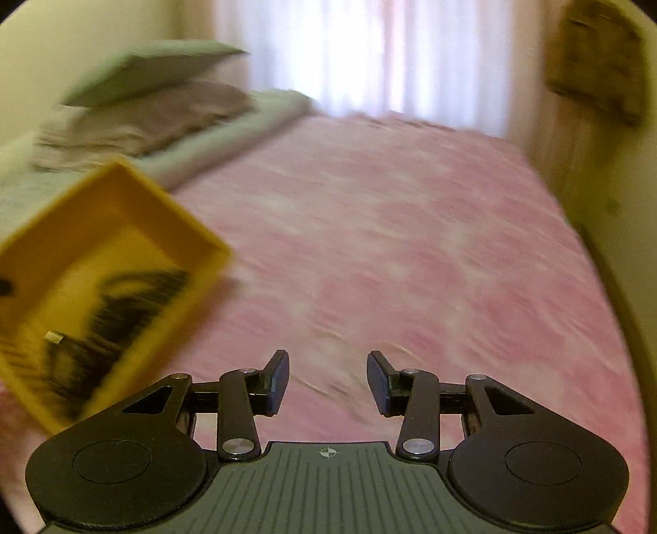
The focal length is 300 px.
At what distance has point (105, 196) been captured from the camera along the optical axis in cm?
28.8

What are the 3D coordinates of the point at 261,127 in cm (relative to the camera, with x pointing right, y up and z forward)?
(-19.9, 47.1, 82.4)

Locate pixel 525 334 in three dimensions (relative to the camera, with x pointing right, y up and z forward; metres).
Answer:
(0.196, -0.051, 0.255)

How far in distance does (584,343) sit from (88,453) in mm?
375

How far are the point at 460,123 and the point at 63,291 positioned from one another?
1821mm

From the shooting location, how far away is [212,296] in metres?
0.321

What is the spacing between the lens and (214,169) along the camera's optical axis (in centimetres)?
67.5

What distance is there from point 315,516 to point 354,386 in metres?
0.200

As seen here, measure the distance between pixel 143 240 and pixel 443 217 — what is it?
435 millimetres

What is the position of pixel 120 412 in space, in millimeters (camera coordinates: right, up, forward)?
(-54, -33, 61)

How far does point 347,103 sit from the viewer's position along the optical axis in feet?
5.245

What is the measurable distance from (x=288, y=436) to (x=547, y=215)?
567 millimetres

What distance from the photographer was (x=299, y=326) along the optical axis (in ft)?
0.942

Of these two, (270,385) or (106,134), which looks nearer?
(270,385)

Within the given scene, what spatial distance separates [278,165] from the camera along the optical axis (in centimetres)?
67.9

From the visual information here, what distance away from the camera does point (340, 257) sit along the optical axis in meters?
0.375

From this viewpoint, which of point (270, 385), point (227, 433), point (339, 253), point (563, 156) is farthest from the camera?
point (563, 156)

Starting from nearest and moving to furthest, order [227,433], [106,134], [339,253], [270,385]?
[227,433] → [270,385] → [339,253] → [106,134]

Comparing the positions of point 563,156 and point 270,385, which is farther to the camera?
point 563,156

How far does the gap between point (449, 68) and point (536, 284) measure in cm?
155.3

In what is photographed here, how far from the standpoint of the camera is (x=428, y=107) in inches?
56.77

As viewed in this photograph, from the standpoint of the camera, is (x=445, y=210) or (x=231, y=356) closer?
(x=231, y=356)

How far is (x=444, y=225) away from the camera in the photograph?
1.437 ft
